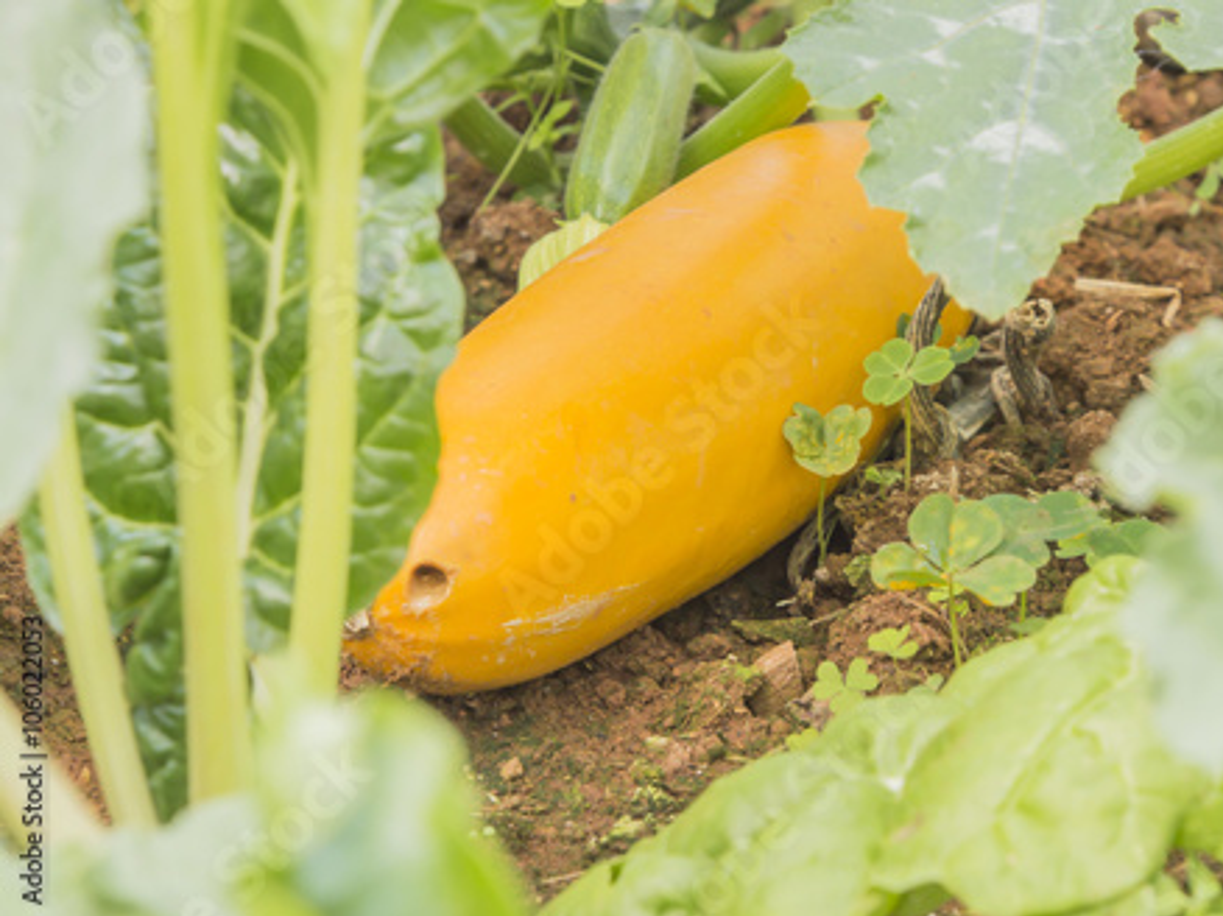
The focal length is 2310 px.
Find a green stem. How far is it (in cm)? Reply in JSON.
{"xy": [330, 378], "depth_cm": 64.1}
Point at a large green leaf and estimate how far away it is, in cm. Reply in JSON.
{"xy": [1042, 777], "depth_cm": 61.4}
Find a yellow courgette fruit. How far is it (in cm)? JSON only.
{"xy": [643, 414], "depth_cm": 92.2}
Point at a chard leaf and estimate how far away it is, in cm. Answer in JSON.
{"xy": [263, 411], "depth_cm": 70.5}
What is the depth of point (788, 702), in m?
0.894
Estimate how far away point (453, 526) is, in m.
0.888
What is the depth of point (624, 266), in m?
0.964
